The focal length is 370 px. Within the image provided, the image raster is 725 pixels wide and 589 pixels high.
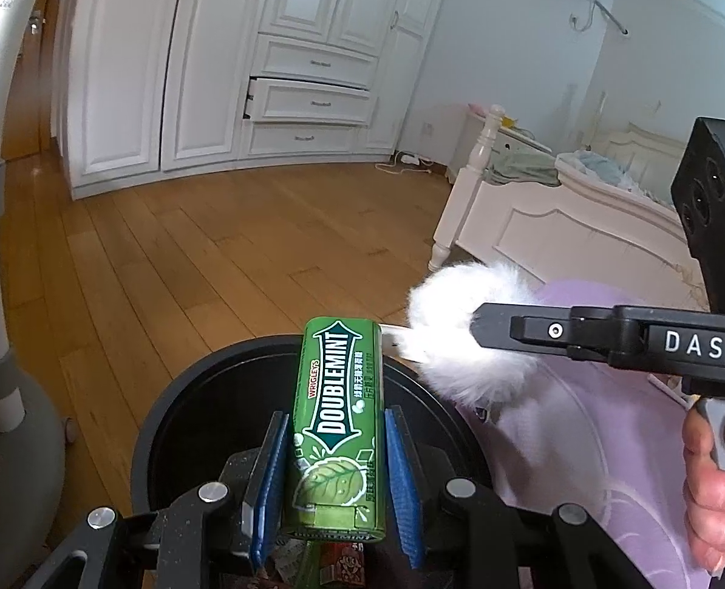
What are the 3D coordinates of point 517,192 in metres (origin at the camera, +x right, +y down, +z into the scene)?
(0.543, -0.362, 1.201)

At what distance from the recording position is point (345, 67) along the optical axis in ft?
6.404

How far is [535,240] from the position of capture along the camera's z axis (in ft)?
3.965

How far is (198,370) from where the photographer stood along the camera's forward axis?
0.929 ft

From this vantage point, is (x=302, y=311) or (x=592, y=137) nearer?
(x=302, y=311)

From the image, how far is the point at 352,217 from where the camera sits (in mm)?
1729

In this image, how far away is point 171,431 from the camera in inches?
9.76

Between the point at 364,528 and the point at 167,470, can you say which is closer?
the point at 364,528

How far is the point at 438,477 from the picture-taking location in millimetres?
81

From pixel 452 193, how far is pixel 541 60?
211.7 centimetres

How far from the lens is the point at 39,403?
0.481 meters

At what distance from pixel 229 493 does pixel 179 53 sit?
1.796m

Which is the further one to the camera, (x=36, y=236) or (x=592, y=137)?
(x=592, y=137)

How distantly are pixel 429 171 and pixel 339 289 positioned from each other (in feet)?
6.632

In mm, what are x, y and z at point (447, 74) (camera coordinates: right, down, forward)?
(659, -1670, 2438)

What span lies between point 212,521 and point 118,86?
68.63 inches

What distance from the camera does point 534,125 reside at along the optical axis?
2650mm
